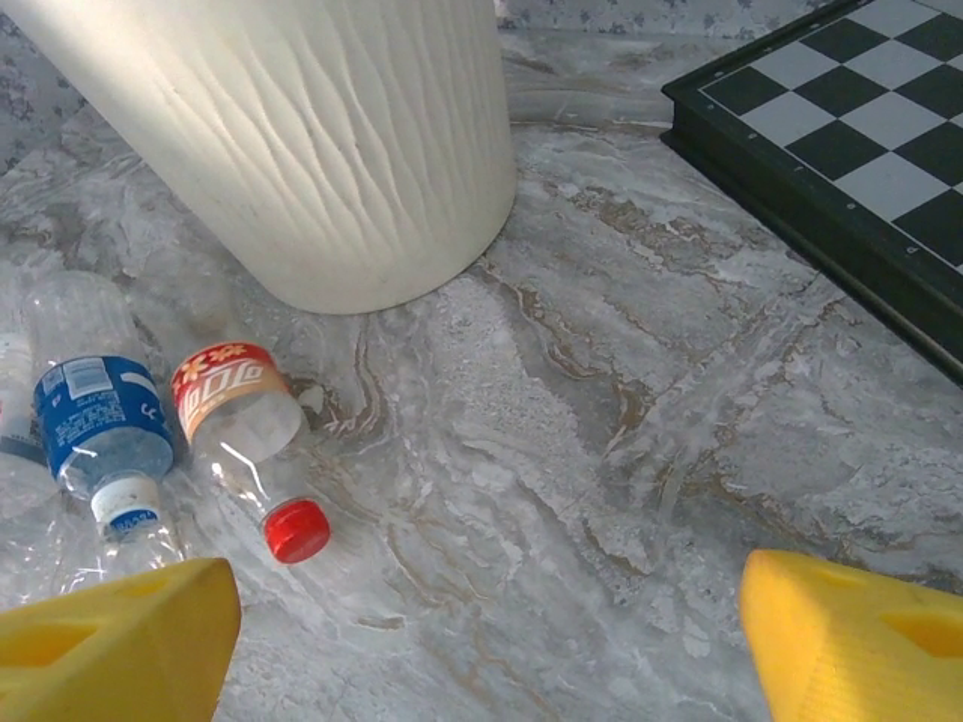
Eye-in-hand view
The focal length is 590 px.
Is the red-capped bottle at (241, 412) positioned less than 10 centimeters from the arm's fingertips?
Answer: no
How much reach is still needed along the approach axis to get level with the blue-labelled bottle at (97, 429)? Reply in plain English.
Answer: Approximately 20.7 centimeters.
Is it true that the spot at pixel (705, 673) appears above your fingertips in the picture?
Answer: No.
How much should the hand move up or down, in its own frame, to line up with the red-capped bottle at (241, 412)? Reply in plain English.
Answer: The up/down move of the end effector in its own frame that lines it up with the red-capped bottle at (241, 412) is 8.7 centimeters down.
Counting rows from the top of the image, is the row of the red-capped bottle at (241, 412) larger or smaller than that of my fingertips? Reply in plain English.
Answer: The row number is smaller for the red-capped bottle at (241, 412).
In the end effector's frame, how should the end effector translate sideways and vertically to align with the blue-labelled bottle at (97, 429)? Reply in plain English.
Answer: The gripper should go 21.4 centimeters to the left and 9.9 centimeters down.
